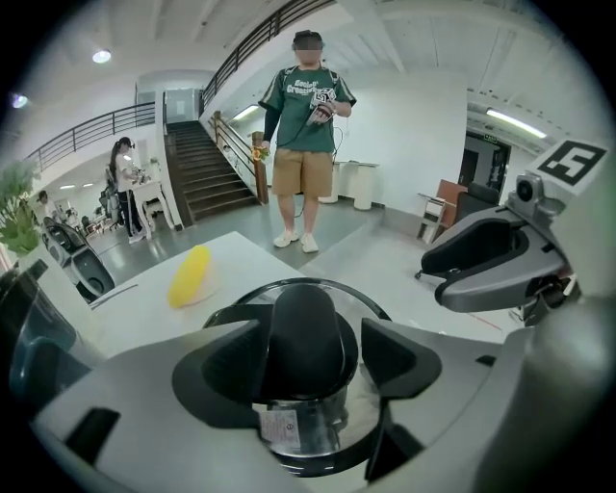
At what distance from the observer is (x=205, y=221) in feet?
6.090

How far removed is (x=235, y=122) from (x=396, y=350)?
602.7cm

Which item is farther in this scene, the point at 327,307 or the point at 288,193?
the point at 288,193

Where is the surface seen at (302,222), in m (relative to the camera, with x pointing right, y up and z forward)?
(-0.099, 0.326, 1.790)

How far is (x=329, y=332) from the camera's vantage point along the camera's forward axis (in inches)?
3.59

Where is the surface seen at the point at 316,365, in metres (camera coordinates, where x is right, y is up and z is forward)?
(0.003, -0.071, 0.075)

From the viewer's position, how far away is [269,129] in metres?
0.777

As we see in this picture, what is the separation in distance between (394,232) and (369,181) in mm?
892

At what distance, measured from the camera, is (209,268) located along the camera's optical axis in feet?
0.999

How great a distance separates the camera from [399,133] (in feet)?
5.519

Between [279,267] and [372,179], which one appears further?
[372,179]

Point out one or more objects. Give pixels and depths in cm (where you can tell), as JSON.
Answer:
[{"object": "black knob", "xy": [306, 328], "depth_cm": 9.2}, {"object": "small label", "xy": [279, 423]}]

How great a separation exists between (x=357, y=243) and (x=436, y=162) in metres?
1.752

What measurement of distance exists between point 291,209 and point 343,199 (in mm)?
1984

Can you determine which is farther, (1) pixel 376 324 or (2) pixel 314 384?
(1) pixel 376 324

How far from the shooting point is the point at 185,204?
5.223 feet

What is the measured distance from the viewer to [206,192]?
2132mm

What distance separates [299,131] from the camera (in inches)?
29.38
